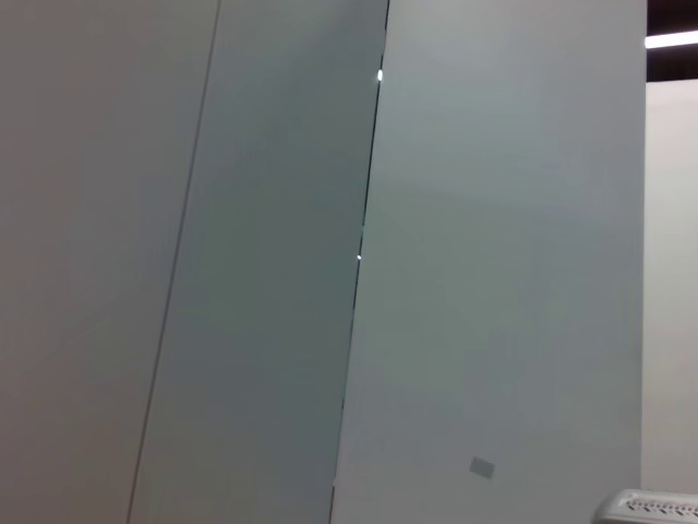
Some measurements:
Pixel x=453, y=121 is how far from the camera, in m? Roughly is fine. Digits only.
1.02
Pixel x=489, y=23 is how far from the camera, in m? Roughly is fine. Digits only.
1.05
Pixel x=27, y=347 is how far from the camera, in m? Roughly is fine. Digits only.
0.49
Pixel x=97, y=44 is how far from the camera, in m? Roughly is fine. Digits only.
0.55
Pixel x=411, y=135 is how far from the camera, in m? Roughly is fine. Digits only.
1.03
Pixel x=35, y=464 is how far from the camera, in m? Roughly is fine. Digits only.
0.49
